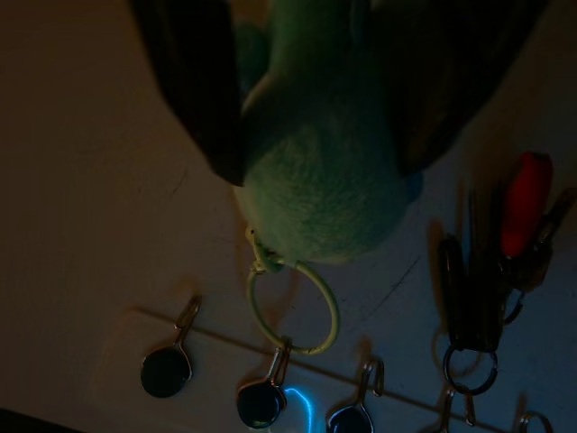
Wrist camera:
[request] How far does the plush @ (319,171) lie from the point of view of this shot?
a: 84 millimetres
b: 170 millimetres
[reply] a
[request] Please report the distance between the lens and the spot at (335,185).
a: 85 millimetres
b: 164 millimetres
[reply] a
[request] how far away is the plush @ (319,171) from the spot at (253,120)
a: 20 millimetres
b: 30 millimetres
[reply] a
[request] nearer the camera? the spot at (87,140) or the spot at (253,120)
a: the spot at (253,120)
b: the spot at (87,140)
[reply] a
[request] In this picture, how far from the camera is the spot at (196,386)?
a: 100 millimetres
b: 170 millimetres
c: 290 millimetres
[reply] b
